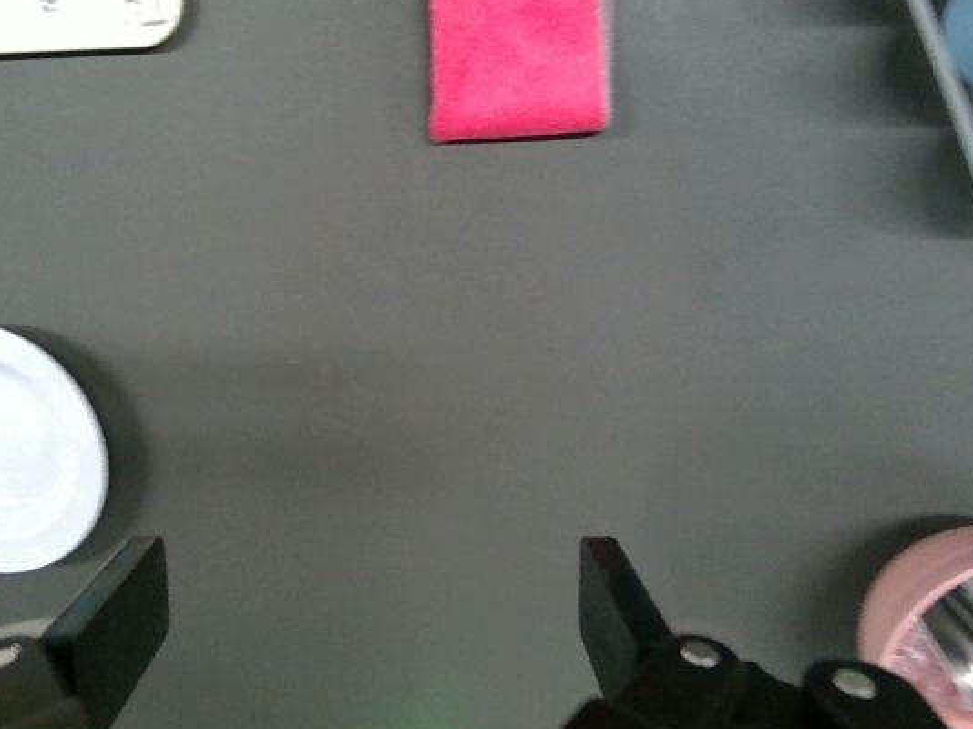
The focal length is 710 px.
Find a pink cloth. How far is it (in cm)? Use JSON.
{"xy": [520, 31], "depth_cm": 47.1}
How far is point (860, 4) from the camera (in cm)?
45.6
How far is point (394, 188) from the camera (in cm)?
52.0
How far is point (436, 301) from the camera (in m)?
0.534
